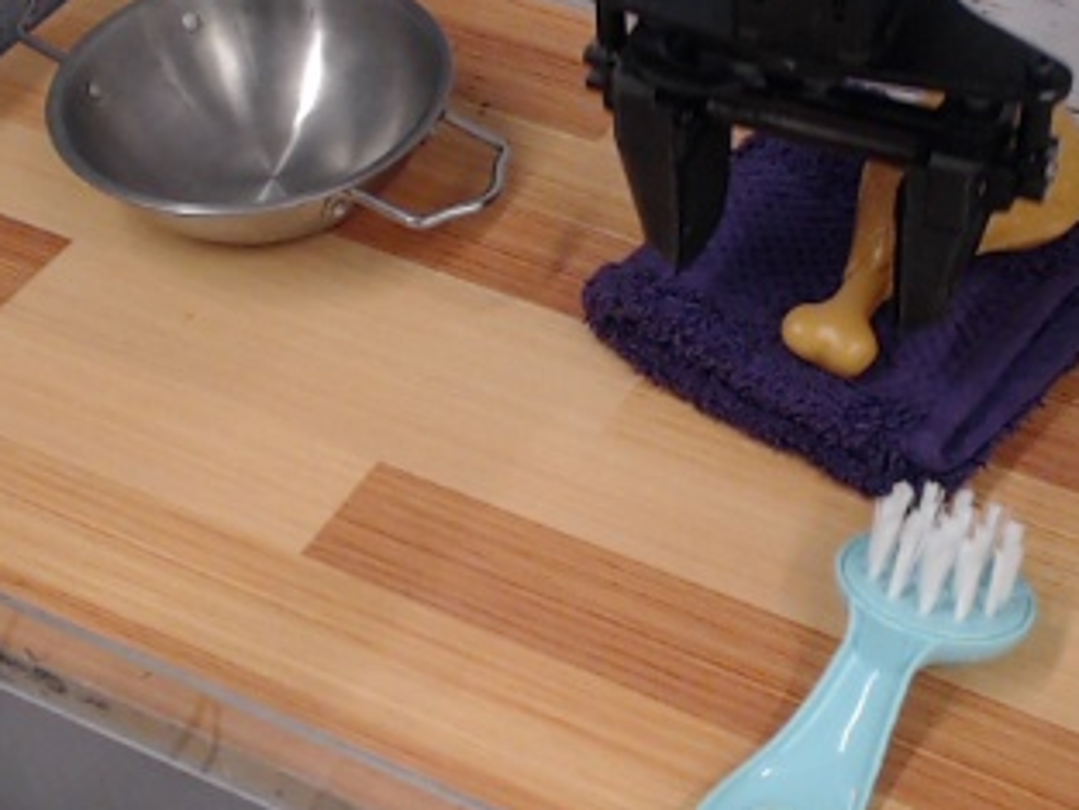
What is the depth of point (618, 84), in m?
0.43
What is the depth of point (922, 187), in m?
0.42
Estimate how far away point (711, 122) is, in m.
0.45
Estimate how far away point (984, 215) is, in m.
0.42
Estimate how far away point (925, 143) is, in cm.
42.0
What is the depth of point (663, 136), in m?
0.43
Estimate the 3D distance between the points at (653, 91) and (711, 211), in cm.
5.0
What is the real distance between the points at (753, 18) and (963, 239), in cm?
6.1
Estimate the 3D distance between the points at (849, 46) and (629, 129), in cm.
5.7
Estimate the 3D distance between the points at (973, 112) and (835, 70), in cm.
2.9
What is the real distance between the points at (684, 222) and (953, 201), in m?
0.07
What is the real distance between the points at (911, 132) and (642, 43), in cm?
5.9
